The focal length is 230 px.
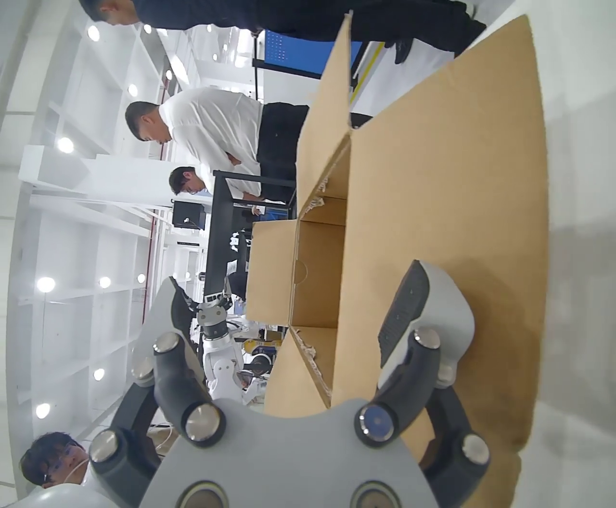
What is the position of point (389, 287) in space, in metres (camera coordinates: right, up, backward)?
(0.054, -0.023, -0.147)

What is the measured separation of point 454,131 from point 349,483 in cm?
15.1

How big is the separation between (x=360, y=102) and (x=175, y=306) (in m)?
2.80

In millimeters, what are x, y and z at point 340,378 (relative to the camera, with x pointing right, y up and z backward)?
(28, -98, -179)

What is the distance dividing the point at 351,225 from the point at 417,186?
2.43 inches

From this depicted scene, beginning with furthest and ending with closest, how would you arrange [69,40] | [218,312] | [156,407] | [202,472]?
[69,40]
[218,312]
[156,407]
[202,472]

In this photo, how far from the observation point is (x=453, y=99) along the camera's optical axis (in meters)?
0.12

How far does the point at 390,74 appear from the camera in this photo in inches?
68.17

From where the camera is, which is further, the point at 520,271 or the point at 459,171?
the point at 459,171

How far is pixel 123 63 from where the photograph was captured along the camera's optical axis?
3.79m

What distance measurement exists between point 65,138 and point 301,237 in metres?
4.77

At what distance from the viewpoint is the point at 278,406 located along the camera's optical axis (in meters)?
0.32

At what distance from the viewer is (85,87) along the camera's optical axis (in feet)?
10.94

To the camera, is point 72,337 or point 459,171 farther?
point 72,337

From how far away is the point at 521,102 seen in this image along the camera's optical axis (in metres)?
0.09

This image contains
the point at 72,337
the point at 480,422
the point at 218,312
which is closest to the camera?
the point at 480,422

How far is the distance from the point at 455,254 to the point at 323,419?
98mm

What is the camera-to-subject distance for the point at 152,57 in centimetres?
435.1

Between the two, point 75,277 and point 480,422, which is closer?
point 480,422

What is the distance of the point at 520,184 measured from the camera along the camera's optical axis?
9.1cm

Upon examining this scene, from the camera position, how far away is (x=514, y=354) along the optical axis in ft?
0.29

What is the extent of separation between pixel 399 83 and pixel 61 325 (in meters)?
5.41

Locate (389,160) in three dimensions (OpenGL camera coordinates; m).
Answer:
(0.060, 0.062, -0.157)
